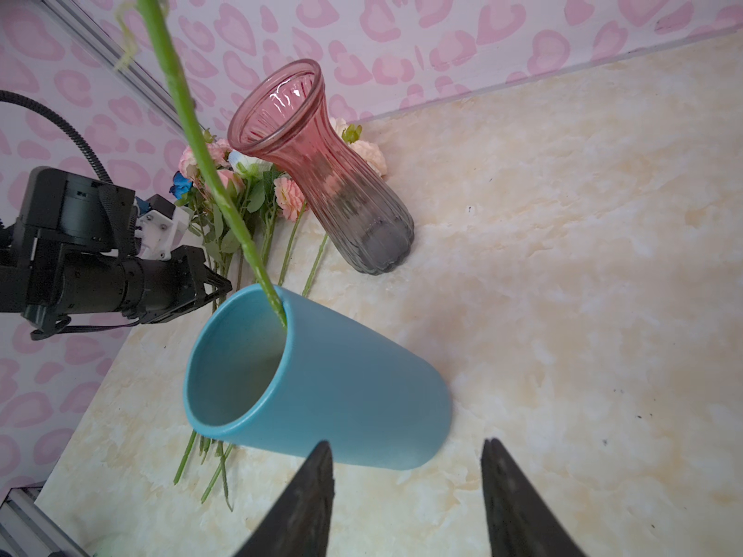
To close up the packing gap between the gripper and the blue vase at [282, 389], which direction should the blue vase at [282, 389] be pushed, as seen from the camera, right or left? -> Right.
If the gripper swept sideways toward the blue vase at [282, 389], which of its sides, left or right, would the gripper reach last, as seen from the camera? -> Left.
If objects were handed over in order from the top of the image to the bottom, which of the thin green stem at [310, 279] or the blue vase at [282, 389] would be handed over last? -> The blue vase.
